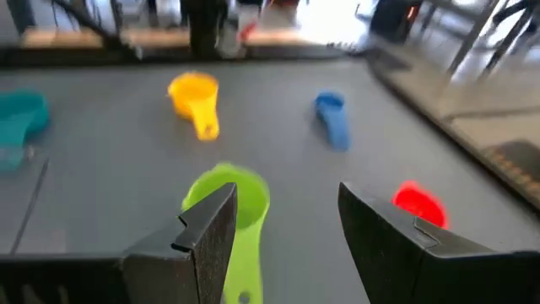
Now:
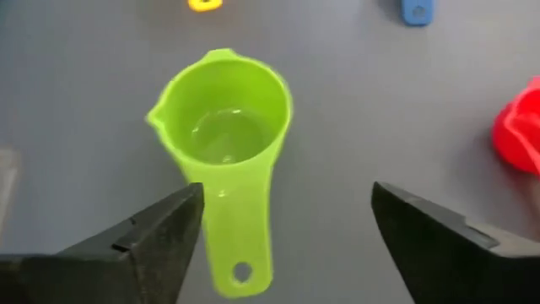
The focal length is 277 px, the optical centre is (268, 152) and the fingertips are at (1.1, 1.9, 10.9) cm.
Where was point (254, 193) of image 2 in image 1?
[252, 247]
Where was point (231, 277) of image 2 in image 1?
[238, 301]
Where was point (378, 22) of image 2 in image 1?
[317, 147]
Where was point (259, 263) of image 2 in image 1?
[255, 293]
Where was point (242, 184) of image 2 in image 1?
[243, 242]
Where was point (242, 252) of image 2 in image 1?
[245, 281]
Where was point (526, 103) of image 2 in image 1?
[400, 197]
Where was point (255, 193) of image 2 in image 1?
[252, 247]
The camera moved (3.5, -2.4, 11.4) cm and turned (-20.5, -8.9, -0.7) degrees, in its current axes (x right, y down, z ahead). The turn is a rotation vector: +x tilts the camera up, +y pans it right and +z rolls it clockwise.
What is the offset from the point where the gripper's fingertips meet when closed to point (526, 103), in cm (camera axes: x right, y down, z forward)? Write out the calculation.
In image 1: (400, 197)
Lens distortion: small
Without the rotation = (400, 197) rotated by (20.5, 8.9, 0.7) degrees = (459, 98)
Disparity in x = 459 - 526 = -67 px
Pixels from centre = 459 - 268 = 191 px
Depth = (focal length × move right - pixels from centre × move ahead) / disparity = (277 × 3.5 - 191 × 11.4) / (-67) = (969.5 - 2177.4) / (-67) = -1207.9 / (-67) = 18.0 cm
Right of the camera ≈ 17.0 cm
Down from the camera ≈ -3.2 cm
From the fingertips = (right, down, depth) - fingertips = (17.0, -3.2, 18.0) - (1.1, 1.9, 10.9) = (15.9, -5.1, 7.1) cm
If I closed now, would that point be between the fingertips? no
